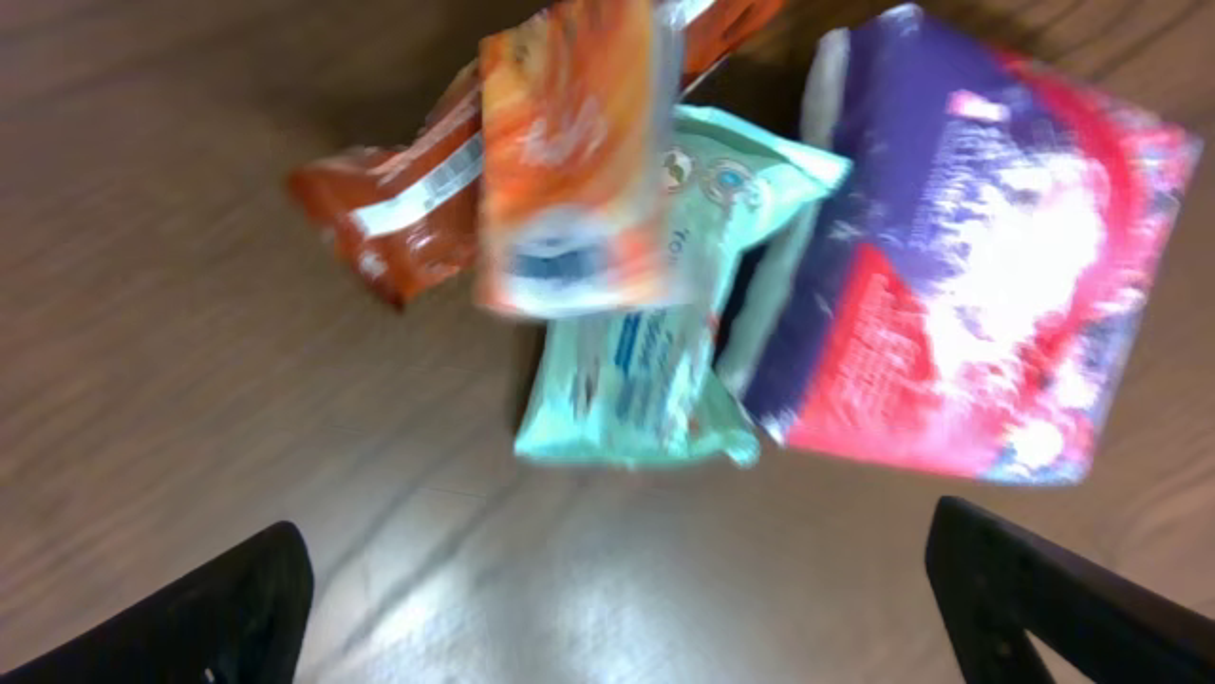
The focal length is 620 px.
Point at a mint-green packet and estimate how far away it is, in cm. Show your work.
Location: (631, 407)
Edges: (629, 466), (739, 118)
Apparent span = sqrt((739 - 629)^2 + (466 - 118)^2) = 365 px
Actual span ≈ 10.9 cm
Depth = focal length * actual span / apparent span = 620 * 10.9 / 365 = 18.5 cm
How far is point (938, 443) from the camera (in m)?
0.20
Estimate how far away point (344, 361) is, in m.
0.20
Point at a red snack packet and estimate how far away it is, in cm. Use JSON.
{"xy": [390, 198], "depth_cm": 16.7}
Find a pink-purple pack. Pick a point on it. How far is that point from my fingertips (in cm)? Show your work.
Where the fingertips would meet: pixel (600, 566), depth ≈ 9.5 cm
Pink-purple pack: pixel (938, 360), depth ≈ 18.4 cm
Forward = object depth - fingertip depth = 18.4 - 9.5 = 8.9 cm
Right of the fingertips ≈ 10.1 cm
Down from the fingertips ≈ -2.9 cm
Distance = sqrt(forward^2 + right^2 + down^2) = sqrt(8.9^2 + 10.1^2 + (-2.9)^2) = 13.8 cm
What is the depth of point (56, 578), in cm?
18.9
